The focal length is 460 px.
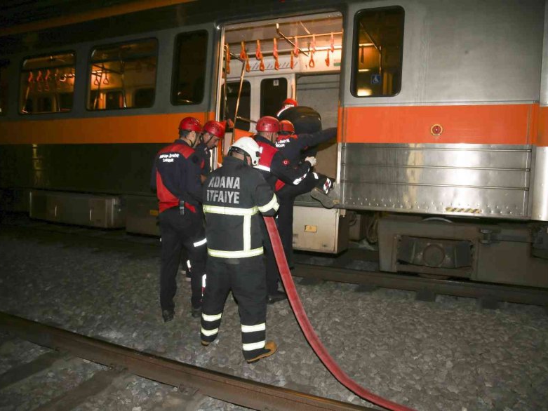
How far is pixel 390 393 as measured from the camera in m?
3.10

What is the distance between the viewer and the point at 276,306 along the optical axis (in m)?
4.62

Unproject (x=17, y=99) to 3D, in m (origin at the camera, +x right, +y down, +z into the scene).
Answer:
(-4.45, -1.83, 7.95)

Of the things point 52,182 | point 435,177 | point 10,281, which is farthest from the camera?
point 52,182

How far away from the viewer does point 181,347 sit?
3849 millimetres

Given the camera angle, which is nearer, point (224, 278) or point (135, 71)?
point (224, 278)

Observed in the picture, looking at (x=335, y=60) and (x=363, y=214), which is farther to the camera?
(x=335, y=60)

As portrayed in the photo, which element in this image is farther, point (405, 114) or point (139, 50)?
point (139, 50)

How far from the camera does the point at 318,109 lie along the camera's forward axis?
840 centimetres

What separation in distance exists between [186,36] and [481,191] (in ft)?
13.4

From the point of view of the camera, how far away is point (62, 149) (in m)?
7.31

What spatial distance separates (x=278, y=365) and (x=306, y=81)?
6.07m

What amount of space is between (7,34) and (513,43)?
309 inches

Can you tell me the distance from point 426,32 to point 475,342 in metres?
2.96

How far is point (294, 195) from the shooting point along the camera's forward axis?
495 cm

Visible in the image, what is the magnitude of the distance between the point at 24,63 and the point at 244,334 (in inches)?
267

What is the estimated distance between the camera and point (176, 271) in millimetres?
4441

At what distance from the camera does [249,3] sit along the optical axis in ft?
17.7

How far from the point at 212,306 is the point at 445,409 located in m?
1.79

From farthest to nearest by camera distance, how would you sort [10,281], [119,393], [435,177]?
[10,281], [435,177], [119,393]

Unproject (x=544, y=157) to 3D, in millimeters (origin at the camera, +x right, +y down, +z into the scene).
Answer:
(2467, -439, 4136)

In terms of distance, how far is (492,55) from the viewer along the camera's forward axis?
4.27 m

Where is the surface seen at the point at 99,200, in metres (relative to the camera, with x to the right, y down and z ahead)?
(-2.65, -0.08, 6.95)
